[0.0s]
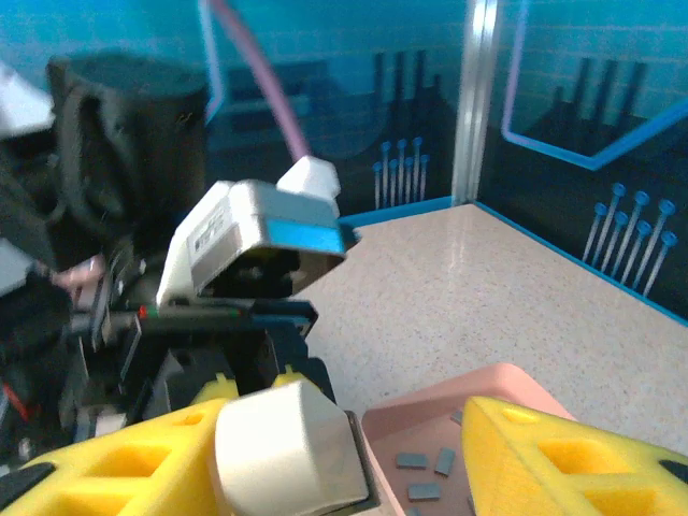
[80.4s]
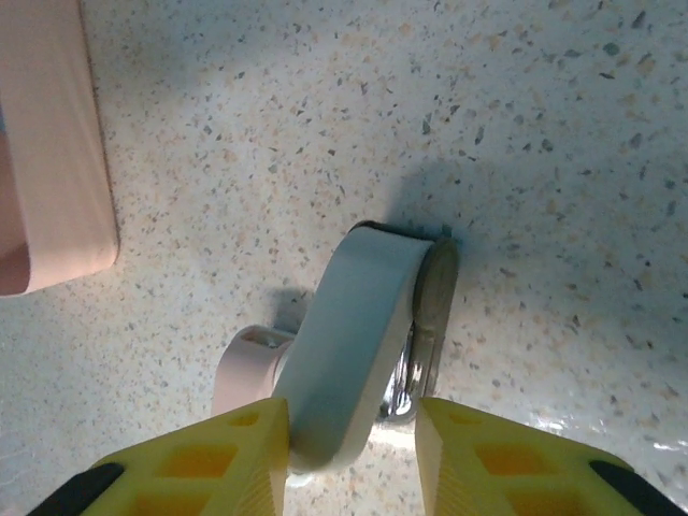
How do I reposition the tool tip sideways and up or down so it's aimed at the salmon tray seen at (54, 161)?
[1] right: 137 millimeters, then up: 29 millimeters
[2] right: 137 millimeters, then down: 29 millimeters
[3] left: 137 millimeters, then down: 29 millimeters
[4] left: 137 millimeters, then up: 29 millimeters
4
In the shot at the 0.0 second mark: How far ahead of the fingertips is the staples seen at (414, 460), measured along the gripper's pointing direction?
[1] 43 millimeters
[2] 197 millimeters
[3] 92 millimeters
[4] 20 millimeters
2
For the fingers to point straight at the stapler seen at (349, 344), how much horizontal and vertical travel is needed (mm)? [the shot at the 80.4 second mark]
left: 0 millimeters, then up: 12 millimeters
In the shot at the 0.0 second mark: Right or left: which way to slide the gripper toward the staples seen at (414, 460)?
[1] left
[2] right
2
